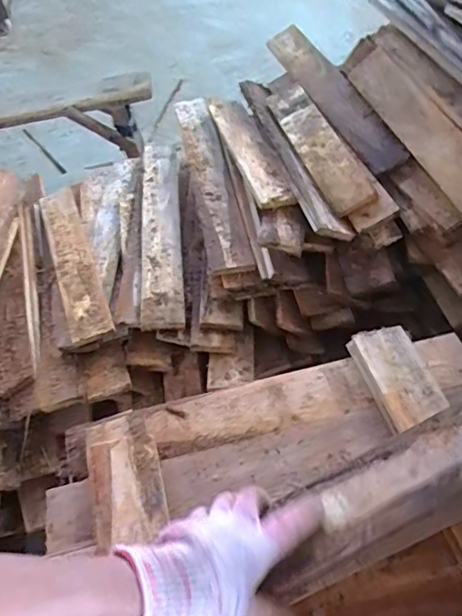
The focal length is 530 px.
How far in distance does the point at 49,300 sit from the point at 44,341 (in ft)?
0.340

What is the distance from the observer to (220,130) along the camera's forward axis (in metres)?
1.014

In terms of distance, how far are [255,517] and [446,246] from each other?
1.723 ft

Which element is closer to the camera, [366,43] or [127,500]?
[127,500]

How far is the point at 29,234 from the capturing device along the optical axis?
1078 mm

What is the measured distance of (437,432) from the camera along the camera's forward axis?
529 millimetres

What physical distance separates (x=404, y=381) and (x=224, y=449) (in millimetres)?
215

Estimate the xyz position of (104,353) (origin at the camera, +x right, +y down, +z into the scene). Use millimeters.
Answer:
(-213, 76, 887)

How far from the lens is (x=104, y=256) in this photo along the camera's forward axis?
3.288ft

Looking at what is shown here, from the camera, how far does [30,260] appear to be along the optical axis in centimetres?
104.6

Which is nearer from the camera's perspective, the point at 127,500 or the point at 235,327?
the point at 127,500

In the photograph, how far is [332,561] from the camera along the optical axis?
463 mm

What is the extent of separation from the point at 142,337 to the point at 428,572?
1.759 feet

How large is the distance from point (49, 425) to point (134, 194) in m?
0.478

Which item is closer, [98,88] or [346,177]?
[346,177]

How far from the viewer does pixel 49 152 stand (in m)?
2.393

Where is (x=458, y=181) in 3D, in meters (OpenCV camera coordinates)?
(0.332, -0.184, 0.771)

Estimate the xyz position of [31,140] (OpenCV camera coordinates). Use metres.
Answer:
(-0.912, -0.768, 2.358)

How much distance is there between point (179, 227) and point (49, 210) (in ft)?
1.030

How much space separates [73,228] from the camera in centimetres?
108.4

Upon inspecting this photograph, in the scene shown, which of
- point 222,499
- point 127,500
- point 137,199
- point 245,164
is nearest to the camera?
point 222,499

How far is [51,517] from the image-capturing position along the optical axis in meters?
0.582

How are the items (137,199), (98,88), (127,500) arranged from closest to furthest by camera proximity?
(127,500) < (137,199) < (98,88)
